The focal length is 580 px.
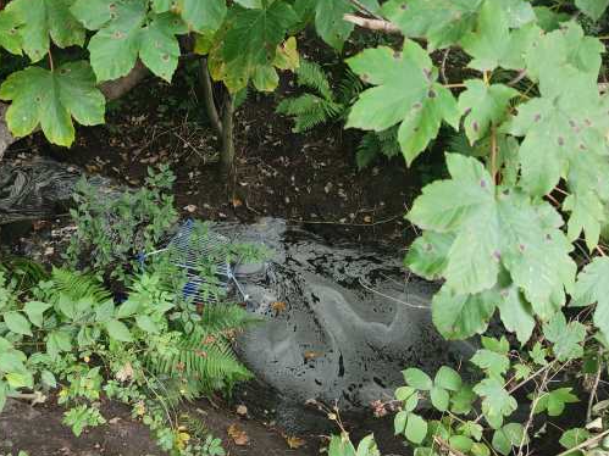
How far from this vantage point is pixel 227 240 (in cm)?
384

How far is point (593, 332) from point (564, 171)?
1528mm

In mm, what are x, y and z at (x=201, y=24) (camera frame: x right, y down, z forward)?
(-230, -455, 1278)

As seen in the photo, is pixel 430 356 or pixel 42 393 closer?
pixel 42 393

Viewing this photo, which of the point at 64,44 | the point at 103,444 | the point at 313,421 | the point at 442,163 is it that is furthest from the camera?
the point at 442,163

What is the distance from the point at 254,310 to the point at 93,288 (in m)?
1.12

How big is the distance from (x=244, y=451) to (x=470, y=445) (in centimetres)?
124

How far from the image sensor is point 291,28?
64.0 inches

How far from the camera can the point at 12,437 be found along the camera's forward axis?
2024 millimetres

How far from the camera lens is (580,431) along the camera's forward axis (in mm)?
1833

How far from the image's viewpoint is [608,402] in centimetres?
190

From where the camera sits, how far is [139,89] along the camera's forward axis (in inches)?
194

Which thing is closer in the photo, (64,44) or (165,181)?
(64,44)

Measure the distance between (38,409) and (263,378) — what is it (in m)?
1.43

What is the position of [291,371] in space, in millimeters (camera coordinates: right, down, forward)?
(-84, 863, 3466)

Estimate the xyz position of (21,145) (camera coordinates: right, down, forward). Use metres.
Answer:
(-2.21, -0.64, 4.36)

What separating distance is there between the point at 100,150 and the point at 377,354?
2707 mm

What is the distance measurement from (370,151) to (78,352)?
2670 mm

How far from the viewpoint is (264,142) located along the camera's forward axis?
477 centimetres

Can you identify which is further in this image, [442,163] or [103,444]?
[442,163]

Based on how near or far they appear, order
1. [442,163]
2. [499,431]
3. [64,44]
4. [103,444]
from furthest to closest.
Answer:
[442,163], [103,444], [499,431], [64,44]

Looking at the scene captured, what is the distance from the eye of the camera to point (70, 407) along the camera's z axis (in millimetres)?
2293

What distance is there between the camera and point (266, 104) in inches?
192
